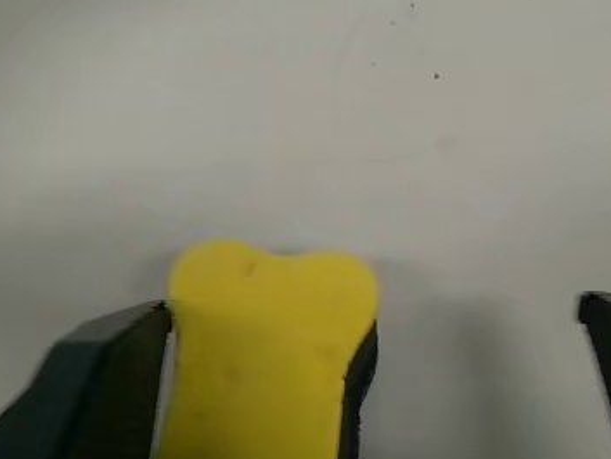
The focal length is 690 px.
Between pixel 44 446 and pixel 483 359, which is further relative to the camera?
pixel 483 359

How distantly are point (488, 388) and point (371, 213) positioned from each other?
41 mm

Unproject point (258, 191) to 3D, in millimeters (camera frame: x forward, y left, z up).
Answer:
(138, 9, 8)

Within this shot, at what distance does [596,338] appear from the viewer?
0.097 m

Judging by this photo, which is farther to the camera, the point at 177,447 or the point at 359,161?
the point at 359,161

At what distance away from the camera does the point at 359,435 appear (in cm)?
11.0

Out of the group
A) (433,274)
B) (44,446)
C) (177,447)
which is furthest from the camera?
(433,274)

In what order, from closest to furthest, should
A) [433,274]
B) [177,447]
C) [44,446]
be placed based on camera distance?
[44,446]
[177,447]
[433,274]

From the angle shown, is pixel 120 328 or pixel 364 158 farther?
pixel 364 158

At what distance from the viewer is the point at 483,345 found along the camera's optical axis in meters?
0.119

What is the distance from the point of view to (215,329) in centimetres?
10.5

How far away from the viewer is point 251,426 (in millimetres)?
97

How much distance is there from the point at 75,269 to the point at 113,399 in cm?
5.8

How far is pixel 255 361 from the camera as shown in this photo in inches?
4.01

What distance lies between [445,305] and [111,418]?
68 mm

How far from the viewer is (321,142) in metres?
0.145

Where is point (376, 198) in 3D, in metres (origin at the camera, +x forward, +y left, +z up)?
(0.137, -0.014, 0.006)

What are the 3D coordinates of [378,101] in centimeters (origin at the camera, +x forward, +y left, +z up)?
(15.1, -1.6, 2.8)

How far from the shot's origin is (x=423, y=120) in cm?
14.9

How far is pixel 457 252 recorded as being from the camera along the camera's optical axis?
0.427 feet

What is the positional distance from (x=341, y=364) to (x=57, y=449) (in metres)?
0.048

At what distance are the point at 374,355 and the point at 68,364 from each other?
51 millimetres
